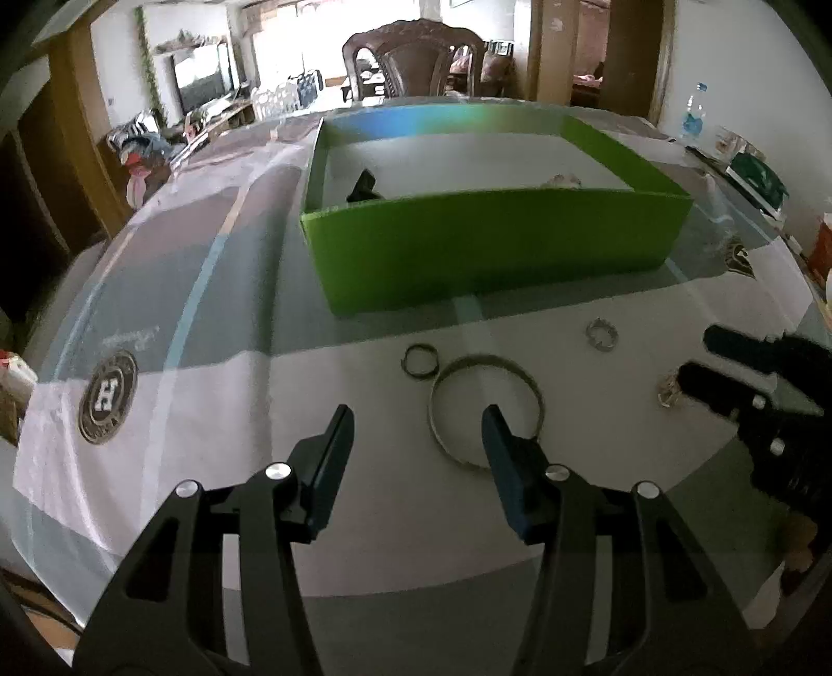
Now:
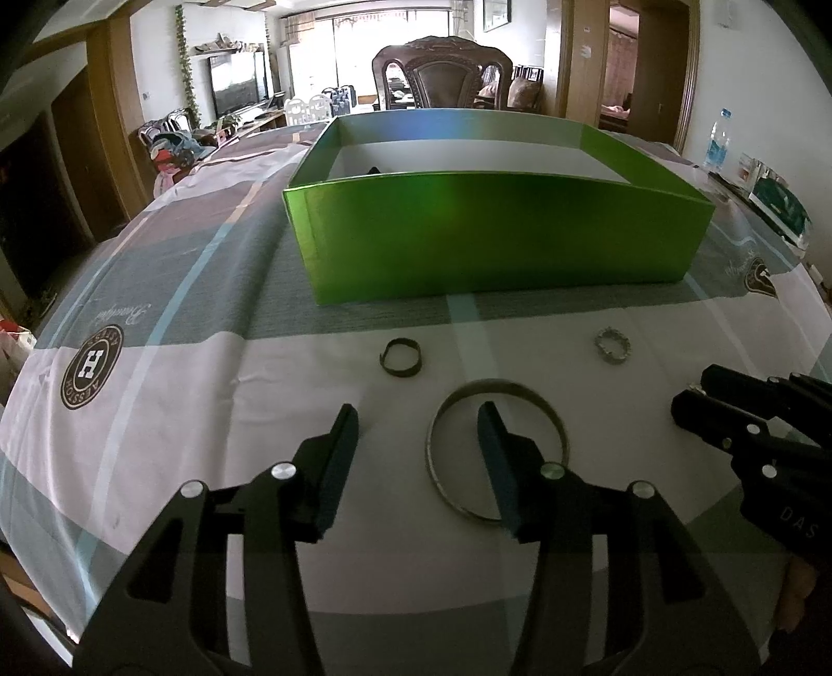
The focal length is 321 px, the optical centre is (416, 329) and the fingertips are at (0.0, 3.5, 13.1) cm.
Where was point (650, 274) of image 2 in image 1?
[634, 263]
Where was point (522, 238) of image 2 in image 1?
[518, 244]
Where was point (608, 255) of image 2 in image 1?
[595, 251]
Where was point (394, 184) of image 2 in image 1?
[404, 207]
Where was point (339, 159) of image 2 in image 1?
[329, 164]
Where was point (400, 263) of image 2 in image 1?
[408, 275]
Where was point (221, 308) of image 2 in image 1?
[237, 326]
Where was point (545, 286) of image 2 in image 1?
[538, 282]
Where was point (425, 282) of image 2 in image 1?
[430, 288]
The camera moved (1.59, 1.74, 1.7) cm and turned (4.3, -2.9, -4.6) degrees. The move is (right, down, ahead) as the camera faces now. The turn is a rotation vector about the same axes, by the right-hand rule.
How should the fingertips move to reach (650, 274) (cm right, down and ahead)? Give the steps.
Match in image 1: (634, 263)
Lens distortion: too large to triangulate
Depth ~ 18.4 cm
Right of the camera ~ 17.0 cm
Down from the camera ~ -4.0 cm
Offset = (right, down, depth) - fingertips = (17.0, -4.0, 18.4) - (0.0, 3.5, 13.1) = (17.0, -7.5, 5.3) cm
Is that point where the fingertips would close? no
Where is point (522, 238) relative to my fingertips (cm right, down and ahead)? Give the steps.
Match in image 1: (518, 244)
Lens distortion: small
With the camera's turn undone = (518, 244) rotated by (-4.3, 2.9, 4.6) degrees = (540, 277)
Shift in y = 277 - 238 = 39 px
Pixels from centre = 277 - 329 = -52 px
Depth = (focal length * move down - pixels from centre * move ahead) / shift = (321 * 1.74 - (-52) * 1.7) / 39 = (558.54 - (-88.4)) / 39 = 646.94 / 39 = 16.6 cm
Right of the camera ~ 5.9 cm
Down from the camera ~ -5.1 cm
Offset = (right, down, depth) - fingertips = (5.9, -5.1, 16.6) - (0.0, 3.5, 13.1) = (5.9, -8.6, 3.5) cm
Is that point where the fingertips would close? no
